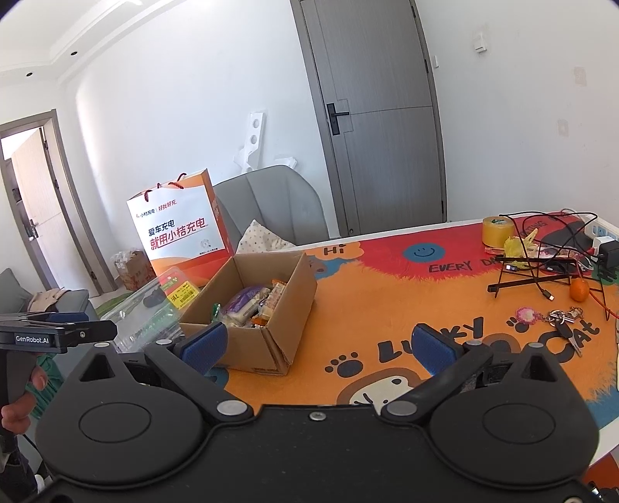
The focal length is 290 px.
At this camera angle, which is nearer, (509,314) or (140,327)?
(509,314)

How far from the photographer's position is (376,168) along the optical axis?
2.009 m

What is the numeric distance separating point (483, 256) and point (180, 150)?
2189mm

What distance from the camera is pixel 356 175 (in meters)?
2.044

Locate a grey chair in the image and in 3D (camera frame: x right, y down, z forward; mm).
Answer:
(271, 209), at (-190, -186, 1164)

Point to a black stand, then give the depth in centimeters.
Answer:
[542,267], 45.4 centimeters

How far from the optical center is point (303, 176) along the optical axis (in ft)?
6.779

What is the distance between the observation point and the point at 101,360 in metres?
0.070

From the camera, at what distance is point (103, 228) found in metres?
2.297

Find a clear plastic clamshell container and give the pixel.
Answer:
(151, 313)

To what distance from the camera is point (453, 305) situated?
441 millimetres

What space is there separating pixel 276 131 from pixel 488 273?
1810 millimetres

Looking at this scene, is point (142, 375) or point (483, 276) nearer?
point (142, 375)

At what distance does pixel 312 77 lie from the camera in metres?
1.729

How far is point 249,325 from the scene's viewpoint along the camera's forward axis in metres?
0.449

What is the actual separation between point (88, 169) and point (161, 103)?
1073mm

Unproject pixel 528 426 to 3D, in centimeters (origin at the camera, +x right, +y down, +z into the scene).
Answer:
(4.5, 3.6, 4.1)

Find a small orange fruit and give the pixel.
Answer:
(579, 290)

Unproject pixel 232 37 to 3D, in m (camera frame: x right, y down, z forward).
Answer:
(-0.618, -1.572, 1.582)

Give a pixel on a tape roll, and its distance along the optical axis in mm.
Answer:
(497, 231), 541 mm

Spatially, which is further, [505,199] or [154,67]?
[154,67]

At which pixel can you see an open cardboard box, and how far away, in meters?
(286,310), 0.401 meters

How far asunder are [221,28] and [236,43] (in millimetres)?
206
